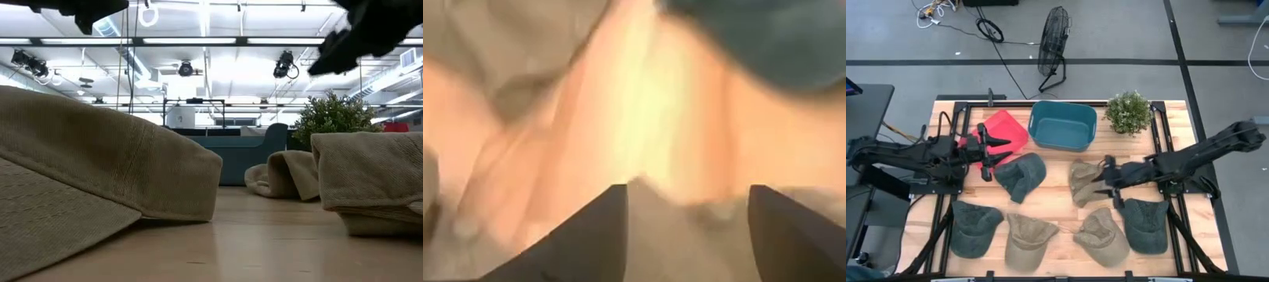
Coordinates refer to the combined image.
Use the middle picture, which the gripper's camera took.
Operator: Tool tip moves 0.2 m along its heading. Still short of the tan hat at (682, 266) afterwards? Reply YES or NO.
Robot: NO
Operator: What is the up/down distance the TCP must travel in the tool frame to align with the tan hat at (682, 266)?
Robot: down by 0.099 m
